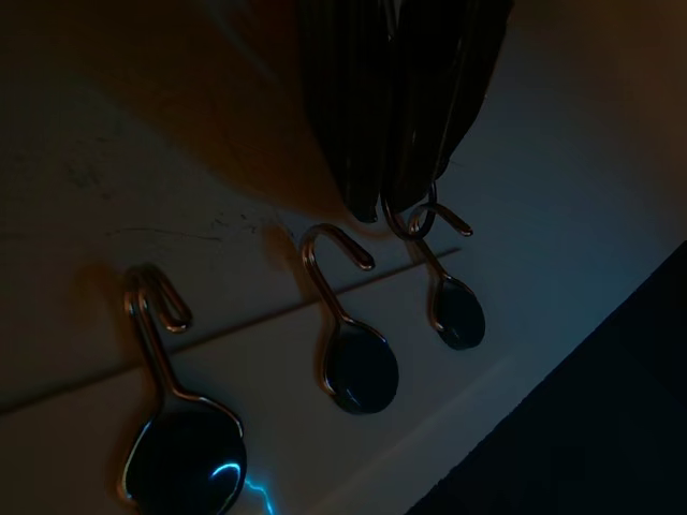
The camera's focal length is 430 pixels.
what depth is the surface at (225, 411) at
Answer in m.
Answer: 0.083 m.
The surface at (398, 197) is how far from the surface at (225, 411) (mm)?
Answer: 55 mm.
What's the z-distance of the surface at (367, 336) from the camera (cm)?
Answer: 11.6 cm.
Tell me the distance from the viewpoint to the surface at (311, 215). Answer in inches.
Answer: 4.2 in.
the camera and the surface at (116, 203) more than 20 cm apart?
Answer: No.
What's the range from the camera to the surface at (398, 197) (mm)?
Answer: 89 mm.
